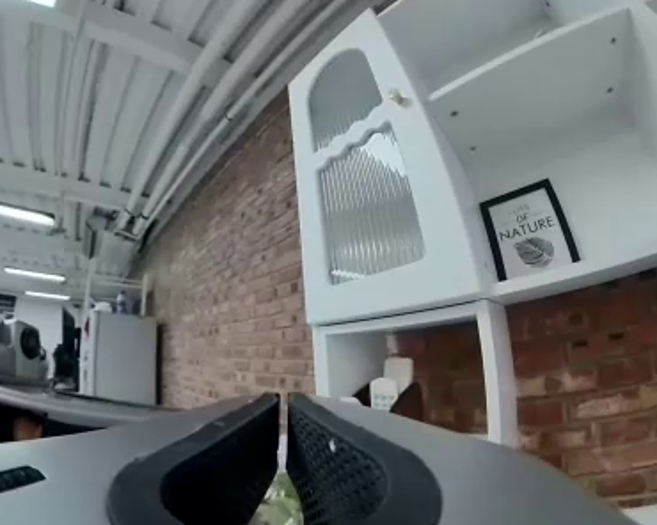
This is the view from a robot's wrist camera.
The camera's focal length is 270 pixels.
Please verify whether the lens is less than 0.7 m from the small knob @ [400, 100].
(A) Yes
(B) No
A
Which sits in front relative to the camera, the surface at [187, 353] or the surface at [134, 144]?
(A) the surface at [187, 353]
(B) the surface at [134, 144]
A
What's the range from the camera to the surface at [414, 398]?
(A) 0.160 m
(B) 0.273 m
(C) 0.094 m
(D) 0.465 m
D
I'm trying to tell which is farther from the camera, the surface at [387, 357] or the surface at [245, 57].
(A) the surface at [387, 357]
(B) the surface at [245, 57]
B
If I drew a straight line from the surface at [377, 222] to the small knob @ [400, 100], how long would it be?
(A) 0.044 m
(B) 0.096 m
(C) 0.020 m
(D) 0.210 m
D
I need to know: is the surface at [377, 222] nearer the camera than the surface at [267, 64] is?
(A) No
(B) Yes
B
